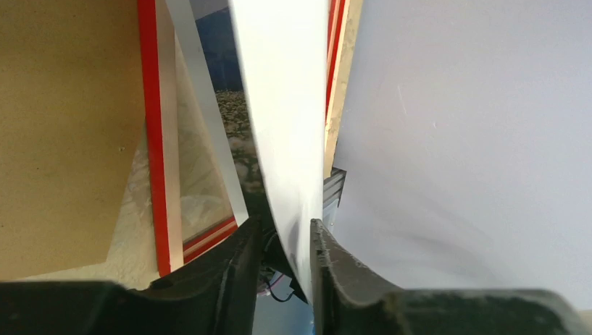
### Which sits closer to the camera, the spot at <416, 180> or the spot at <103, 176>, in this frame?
spot at <103, 176>

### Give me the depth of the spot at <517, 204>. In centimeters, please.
56.8

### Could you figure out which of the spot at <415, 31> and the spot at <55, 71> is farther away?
spot at <415, 31>

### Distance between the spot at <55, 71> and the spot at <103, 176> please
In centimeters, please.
8.4

